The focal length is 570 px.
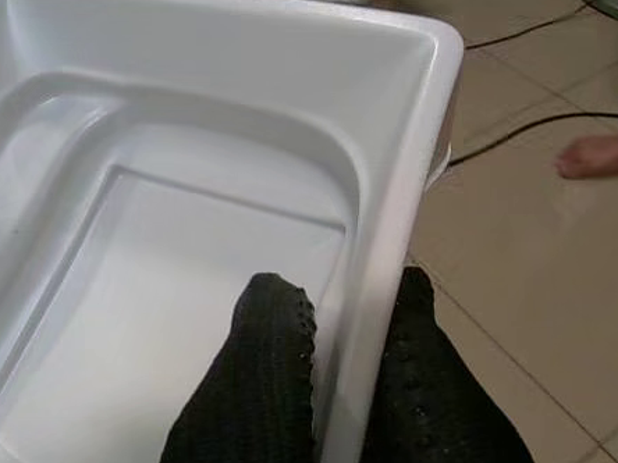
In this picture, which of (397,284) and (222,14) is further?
(222,14)

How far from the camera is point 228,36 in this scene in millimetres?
111

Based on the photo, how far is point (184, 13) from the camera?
112 millimetres

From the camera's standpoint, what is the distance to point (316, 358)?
98 mm

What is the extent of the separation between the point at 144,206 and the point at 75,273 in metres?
0.023

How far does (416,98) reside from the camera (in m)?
0.097

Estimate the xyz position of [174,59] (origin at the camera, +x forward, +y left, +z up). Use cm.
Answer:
(12.0, 2.9, 3.7)

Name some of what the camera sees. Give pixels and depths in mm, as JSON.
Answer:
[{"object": "tray", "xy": [160, 260], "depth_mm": 130}]

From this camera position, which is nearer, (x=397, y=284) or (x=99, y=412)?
(x=397, y=284)

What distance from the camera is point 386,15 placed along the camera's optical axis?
0.322 ft

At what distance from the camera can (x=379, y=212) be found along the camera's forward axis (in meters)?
0.088

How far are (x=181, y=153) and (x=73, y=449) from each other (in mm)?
70

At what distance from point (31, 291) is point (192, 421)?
0.085m

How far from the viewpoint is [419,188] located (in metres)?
0.090

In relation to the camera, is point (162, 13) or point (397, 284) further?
point (162, 13)

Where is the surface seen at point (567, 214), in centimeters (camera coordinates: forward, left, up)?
(101.1, -45.4, 2.8)

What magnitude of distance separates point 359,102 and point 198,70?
0.118 ft

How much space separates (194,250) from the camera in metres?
0.129
